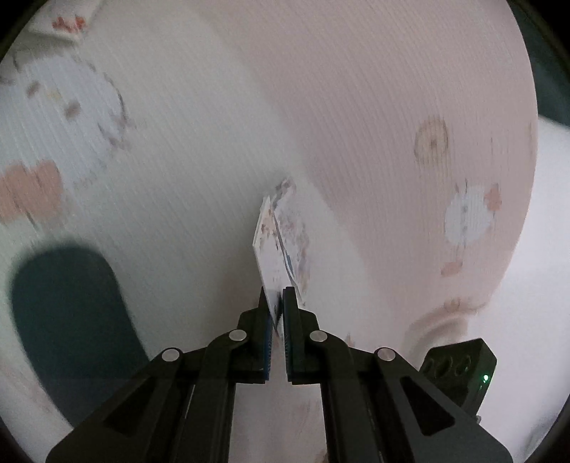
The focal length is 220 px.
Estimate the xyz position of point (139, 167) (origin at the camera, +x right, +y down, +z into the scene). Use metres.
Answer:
(-0.086, -0.043, 0.106)

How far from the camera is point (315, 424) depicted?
228 mm

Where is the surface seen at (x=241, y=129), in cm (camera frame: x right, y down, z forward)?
(-3.6, -9.5, 17.0)

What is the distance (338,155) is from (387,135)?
0.067 m

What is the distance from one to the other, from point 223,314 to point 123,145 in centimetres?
13.7

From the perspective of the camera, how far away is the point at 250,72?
16.6 centimetres

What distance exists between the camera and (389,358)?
6.8 centimetres

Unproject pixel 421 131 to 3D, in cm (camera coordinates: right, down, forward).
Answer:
(17.0, -13.1, 20.4)

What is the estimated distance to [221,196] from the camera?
0.155 meters

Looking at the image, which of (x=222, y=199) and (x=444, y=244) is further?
(x=444, y=244)

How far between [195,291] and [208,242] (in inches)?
1.40

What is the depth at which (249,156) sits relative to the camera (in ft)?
0.582

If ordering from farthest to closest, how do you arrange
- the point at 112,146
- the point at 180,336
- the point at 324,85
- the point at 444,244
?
the point at 444,244
the point at 324,85
the point at 180,336
the point at 112,146

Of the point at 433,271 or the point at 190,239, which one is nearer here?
the point at 190,239

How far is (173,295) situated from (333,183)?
21.5 centimetres

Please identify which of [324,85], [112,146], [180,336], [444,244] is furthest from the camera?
[444,244]

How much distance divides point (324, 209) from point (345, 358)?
0.212 metres

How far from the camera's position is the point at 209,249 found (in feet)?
0.480

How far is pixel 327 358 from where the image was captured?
69 millimetres

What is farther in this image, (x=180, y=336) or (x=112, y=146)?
(x=180, y=336)

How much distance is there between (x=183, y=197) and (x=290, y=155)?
0.422 ft

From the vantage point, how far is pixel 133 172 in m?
0.104

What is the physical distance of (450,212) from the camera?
0.293 meters
